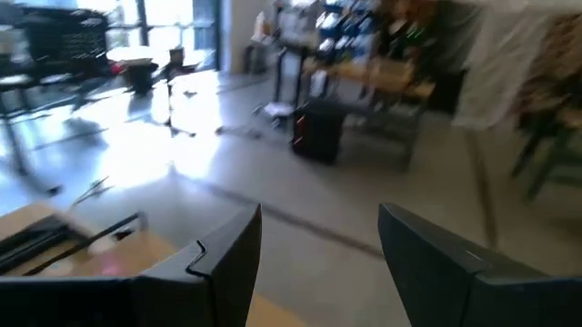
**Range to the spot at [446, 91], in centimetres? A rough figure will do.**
442 centimetres

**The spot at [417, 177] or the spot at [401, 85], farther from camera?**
the spot at [417, 177]

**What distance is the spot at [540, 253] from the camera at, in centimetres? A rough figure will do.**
219 centimetres

